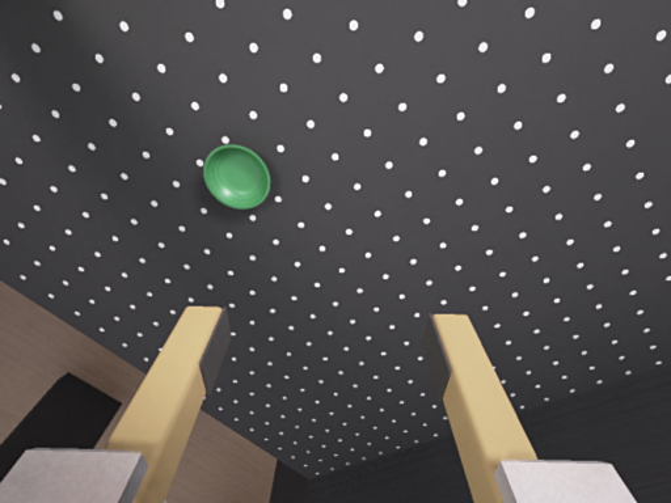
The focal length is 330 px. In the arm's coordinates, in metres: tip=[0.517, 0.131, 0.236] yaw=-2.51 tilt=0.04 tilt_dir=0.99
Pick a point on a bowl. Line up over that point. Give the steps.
Bowl: at (236, 177)
Spot straight below the gripper: (344, 130)
Error right in the image ≈ -0.135 m
Error up in the image ≈ -0.062 m
Image right, in the arm's axes = (cos(yaw), sin(yaw)) = (cos(-2.51), sin(-2.51)) = (-0.807, -0.590)
Image up, in the arm's axes = (-sin(yaw), cos(yaw)) = (0.590, -0.807)
Move = error right × image right + error up × image up = -0.135 × (-0.807, -0.590) + (-0.062) × (0.590, -0.807) = (0.072, 0.130) m
Goal = tip + move = (0.517, 0.131) + (0.072, 0.130) = (0.589, 0.261) m
Length of the move = √(0.072² + 0.130²) = 0.149 m
Lined up already (within 0.02 m)? 0.149 ≥ 0.02, so no
